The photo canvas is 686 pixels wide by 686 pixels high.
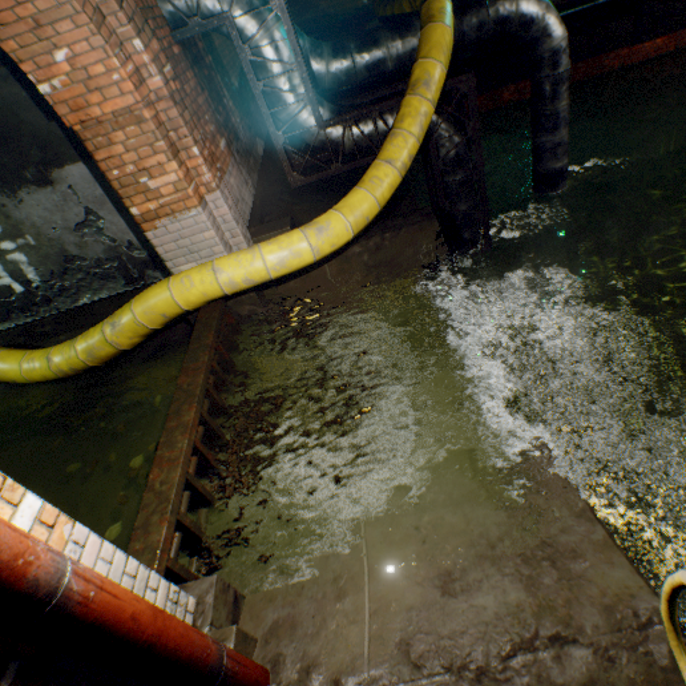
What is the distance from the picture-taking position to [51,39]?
126 inches

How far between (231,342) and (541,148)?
614 cm

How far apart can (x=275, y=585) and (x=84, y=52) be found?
420 centimetres

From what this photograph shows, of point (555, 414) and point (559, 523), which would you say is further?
point (555, 414)

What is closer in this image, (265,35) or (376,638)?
(376,638)

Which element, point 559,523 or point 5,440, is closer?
point 559,523

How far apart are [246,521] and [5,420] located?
3.86 meters

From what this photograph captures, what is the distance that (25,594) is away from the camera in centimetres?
126

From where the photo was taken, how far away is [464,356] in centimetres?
442

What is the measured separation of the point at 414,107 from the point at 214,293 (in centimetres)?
316

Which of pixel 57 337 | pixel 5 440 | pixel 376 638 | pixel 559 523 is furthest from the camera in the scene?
pixel 57 337

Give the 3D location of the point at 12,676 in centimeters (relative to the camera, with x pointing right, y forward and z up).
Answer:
(-99, 142, -100)

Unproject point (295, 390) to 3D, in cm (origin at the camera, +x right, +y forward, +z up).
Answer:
(-47, 443, -47)

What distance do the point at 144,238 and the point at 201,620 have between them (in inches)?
166

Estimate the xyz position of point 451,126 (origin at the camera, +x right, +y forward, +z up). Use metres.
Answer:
(1.52, 5.69, 3.04)

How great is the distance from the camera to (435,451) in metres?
3.61

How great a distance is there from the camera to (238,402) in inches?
178

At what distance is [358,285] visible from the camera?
16.6 ft

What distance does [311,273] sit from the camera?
528 centimetres

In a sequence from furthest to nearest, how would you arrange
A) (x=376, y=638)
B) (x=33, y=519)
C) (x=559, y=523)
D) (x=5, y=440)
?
(x=5, y=440) → (x=559, y=523) → (x=376, y=638) → (x=33, y=519)

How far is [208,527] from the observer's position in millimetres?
3476

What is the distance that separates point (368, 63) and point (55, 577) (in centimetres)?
669

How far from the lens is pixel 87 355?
4.98 meters
